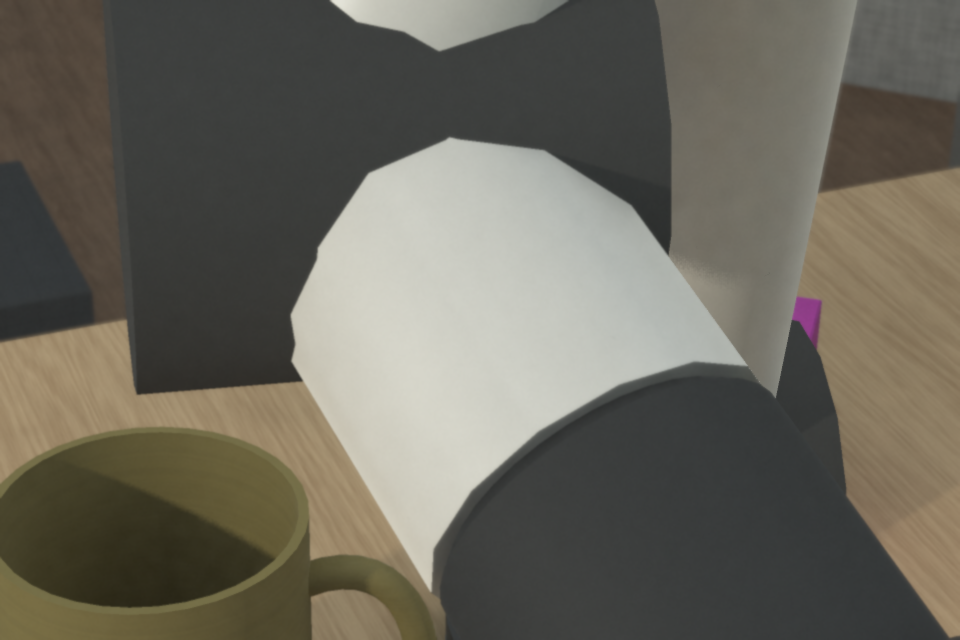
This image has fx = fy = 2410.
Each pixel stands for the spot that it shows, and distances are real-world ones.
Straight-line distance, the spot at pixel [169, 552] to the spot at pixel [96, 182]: 241.9 centimeters.
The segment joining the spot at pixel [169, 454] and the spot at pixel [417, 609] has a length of 9.0 centimeters.
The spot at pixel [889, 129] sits 328.2 centimeters from the camera.
